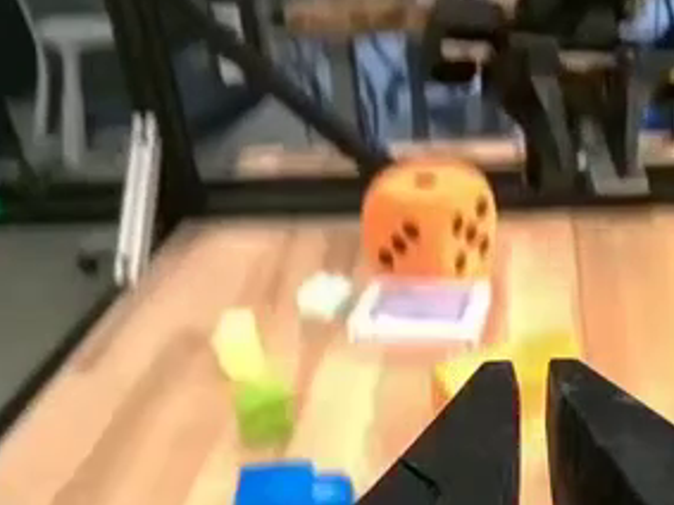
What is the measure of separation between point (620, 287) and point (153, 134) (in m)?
0.440

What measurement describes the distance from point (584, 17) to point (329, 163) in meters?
0.435

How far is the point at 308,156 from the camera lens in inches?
34.41

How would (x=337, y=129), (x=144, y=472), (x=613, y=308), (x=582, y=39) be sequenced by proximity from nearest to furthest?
(x=582, y=39), (x=144, y=472), (x=613, y=308), (x=337, y=129)

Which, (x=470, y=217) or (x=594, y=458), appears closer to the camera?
(x=594, y=458)

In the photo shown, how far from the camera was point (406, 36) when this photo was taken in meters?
1.717

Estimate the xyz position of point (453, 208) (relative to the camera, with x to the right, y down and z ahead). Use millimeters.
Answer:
(89, -33, 581)

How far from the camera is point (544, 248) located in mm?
645

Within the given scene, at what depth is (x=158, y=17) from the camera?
72.0 cm

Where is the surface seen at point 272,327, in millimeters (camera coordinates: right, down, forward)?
(-46, 57, 602)

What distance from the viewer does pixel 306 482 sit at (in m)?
0.404

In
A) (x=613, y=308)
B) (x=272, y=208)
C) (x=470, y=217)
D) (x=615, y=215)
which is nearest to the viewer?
(x=613, y=308)

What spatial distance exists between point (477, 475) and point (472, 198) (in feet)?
1.764

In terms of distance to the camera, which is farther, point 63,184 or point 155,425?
point 63,184

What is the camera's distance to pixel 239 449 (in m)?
0.484

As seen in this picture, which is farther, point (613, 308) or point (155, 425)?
point (613, 308)

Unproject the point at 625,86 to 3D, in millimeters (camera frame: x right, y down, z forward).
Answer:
(168, -97, 433)

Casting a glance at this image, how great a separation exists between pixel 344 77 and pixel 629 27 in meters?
1.500

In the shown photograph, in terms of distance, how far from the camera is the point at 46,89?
2346mm

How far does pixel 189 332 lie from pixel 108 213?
257 millimetres

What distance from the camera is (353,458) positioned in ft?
1.503

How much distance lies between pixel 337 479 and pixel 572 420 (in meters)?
0.340

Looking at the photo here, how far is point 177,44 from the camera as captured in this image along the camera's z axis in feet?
2.412
